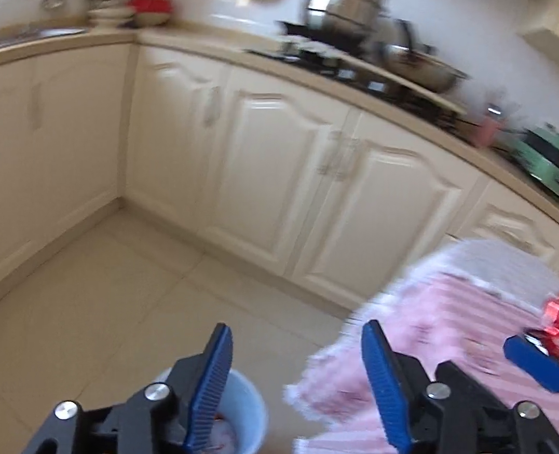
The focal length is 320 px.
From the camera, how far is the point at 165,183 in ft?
3.858

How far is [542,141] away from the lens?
2.604ft

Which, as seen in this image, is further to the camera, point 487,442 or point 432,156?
point 432,156

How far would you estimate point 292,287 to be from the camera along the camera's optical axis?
3.927 feet

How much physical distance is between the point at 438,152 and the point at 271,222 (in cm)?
57.9

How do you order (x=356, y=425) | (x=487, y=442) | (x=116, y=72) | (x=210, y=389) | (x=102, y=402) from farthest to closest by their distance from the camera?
(x=116, y=72)
(x=102, y=402)
(x=356, y=425)
(x=210, y=389)
(x=487, y=442)

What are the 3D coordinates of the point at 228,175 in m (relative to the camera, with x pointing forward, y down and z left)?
(1.056, -0.173, 0.170)

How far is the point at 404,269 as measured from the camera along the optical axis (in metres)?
0.976

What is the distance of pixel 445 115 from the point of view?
970 mm

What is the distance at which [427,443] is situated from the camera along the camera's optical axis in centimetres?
5.6

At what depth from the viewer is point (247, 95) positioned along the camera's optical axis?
896mm

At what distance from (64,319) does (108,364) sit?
233 millimetres

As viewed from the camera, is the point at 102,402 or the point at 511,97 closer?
the point at 102,402

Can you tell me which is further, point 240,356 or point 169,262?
point 169,262

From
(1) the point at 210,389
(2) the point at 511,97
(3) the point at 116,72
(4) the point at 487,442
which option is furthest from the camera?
(2) the point at 511,97

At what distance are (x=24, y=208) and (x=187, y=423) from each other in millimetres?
1095

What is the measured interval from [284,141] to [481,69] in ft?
3.033

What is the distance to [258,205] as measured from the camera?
3.505 feet

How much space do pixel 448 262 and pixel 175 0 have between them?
177.6 cm

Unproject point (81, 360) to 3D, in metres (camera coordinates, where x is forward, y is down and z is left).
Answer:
(0.762, 0.386, 0.602)

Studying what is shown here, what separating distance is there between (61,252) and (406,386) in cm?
132.9

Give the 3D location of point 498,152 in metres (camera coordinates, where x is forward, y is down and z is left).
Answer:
(1.000, -0.303, -0.832)

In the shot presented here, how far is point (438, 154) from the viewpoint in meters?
0.771
